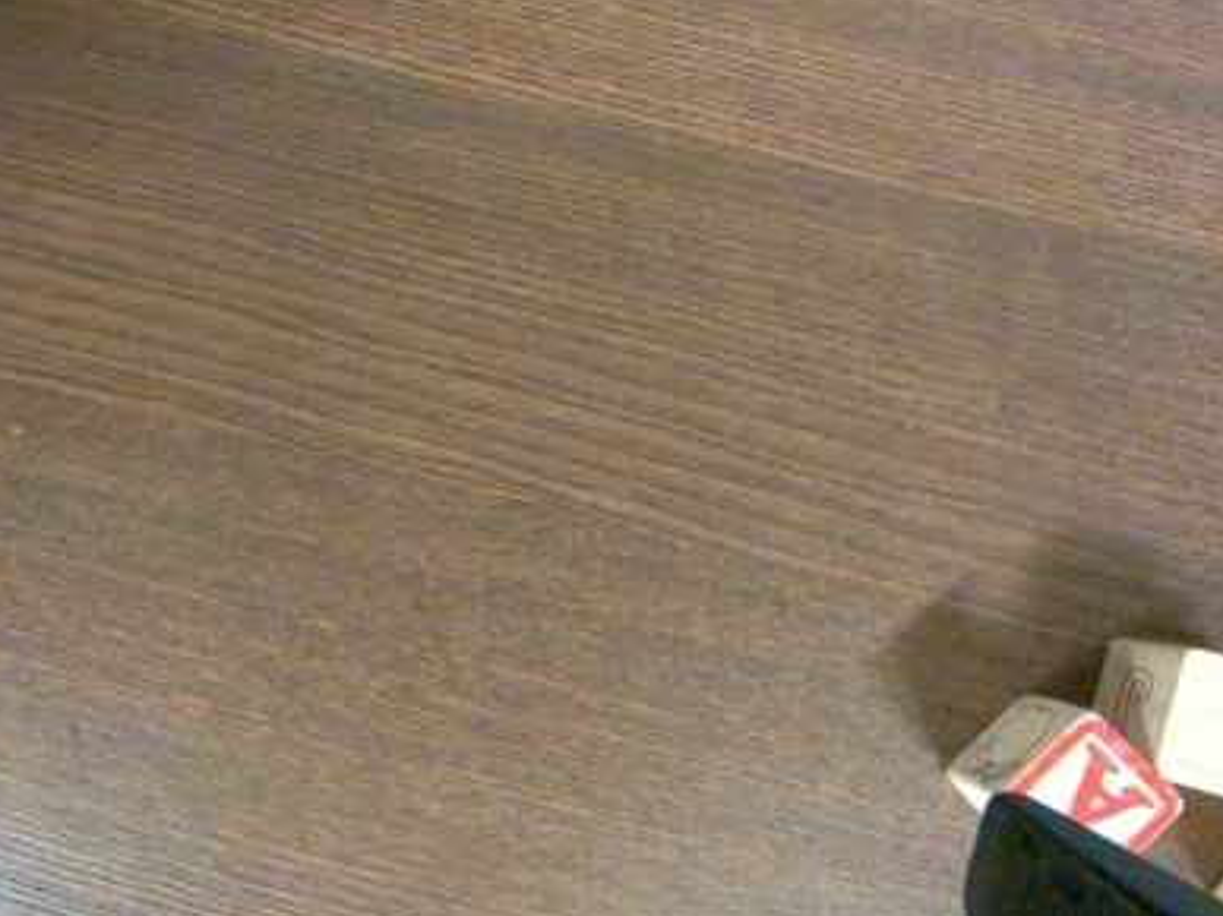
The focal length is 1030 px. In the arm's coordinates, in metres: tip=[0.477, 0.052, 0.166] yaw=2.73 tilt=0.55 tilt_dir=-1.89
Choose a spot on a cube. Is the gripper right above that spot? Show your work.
Cube: at (1050, 756)
Going straight down, the gripper lands at: (505, 690)
Gap right in the image ≈ 0.124 m
Gap up in the image ≈ -0.010 m
Image right, in the arm's axes = (cos(yaw), sin(yaw)) = (cos(2.73), sin(2.73)) = (-0.916, 0.400)
Image up, in the arm's axes = (-sin(yaw), cos(yaw)) = (-0.400, -0.916)
Move = gap right · image right + gap up · image up = 0.124 · (-0.916, 0.400) + (-0.010) · (-0.400, -0.916) = (-0.110, 0.059) m
Goal = tip + move = (0.477, 0.052) + (-0.110, 0.059) = (0.367, 0.111) m
Distance to move = √((-0.110)² + 0.059²) = 0.125 m
Lined up (within 0.02 m)? 0.125 ≥ 0.02, so no
